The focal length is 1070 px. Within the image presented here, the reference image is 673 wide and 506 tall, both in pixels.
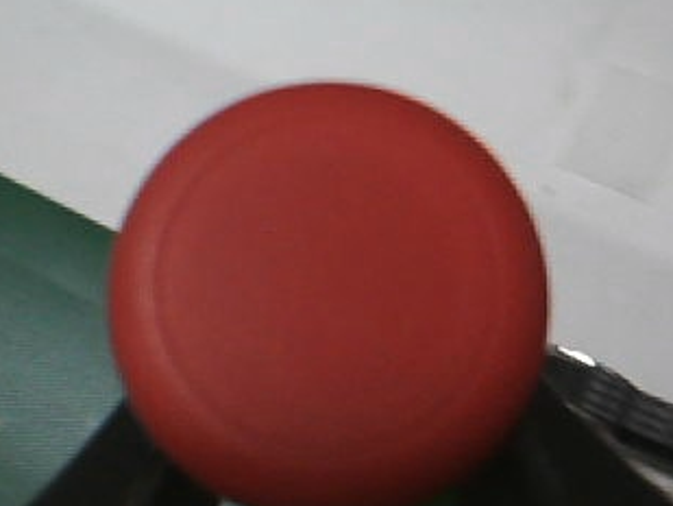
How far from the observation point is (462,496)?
107 mm

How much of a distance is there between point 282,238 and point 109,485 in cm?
2.3

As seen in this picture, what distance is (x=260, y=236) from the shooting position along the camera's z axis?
0.082 metres

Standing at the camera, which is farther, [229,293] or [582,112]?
[582,112]

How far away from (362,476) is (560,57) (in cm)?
28.5

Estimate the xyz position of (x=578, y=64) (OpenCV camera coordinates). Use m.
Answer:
(0.078, -0.060, 0.342)

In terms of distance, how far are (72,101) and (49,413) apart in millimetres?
129

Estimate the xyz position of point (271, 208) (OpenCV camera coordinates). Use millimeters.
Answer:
(-5, -3, 83)

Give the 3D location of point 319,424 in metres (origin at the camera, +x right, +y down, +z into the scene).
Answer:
(-0.001, 0.012, 0.079)

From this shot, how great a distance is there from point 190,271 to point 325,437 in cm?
1.6

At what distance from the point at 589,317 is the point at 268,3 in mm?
145

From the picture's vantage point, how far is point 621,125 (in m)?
0.335

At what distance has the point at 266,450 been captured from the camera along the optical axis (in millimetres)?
79

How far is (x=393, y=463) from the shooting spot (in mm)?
79

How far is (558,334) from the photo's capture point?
0.315 m

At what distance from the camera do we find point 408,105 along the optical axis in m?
0.088

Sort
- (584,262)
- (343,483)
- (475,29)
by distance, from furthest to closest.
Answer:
1. (475,29)
2. (584,262)
3. (343,483)

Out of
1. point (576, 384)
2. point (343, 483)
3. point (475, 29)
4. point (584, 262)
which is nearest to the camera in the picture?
point (343, 483)

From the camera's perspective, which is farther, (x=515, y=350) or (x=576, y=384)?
(x=576, y=384)

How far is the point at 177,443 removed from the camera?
0.265 feet

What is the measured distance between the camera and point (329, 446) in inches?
3.09

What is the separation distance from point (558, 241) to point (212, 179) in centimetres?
25.3

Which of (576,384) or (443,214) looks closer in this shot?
(443,214)
